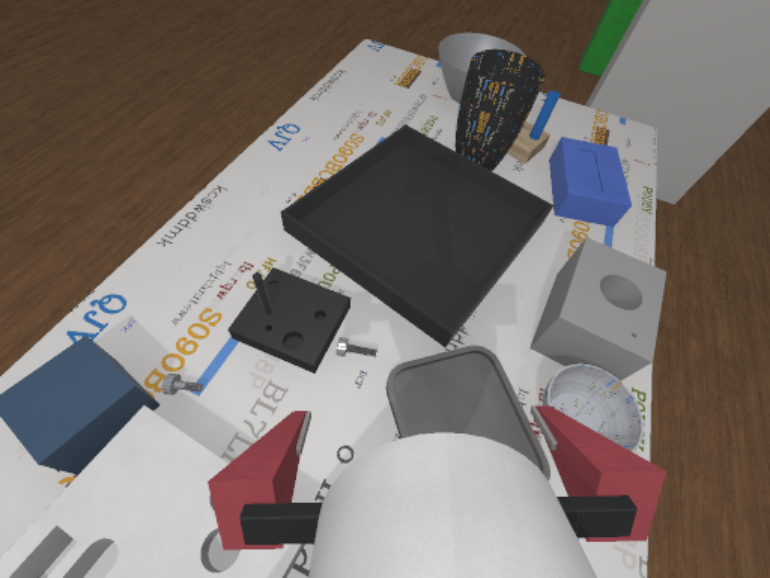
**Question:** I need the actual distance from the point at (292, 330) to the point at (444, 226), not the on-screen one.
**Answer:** 24.7 cm.

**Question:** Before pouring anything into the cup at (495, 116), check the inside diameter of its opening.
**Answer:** 8.6 cm.

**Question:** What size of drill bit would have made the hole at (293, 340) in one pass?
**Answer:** 2.1 cm.

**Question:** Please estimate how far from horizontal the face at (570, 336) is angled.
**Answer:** 90°.

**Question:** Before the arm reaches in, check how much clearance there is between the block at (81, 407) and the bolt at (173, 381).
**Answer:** 0.9 cm.

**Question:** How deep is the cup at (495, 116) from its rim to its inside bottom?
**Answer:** 13.2 cm.

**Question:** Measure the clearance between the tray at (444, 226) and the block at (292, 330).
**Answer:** 3.0 cm.

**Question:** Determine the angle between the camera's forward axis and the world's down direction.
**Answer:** 34°.

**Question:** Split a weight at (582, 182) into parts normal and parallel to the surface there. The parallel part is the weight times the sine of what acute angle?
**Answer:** 6°.

